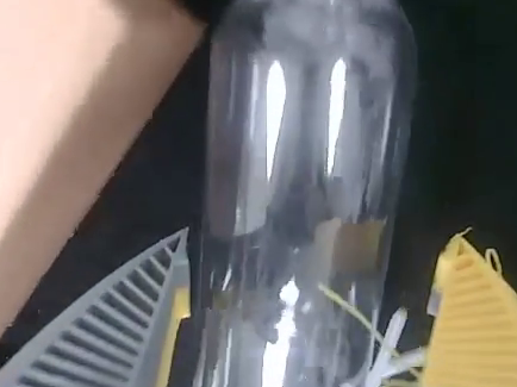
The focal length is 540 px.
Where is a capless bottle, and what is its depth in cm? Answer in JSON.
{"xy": [303, 189], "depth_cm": 13.8}
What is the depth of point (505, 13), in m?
0.154
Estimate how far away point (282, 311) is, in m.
0.142
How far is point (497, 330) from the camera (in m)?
0.114
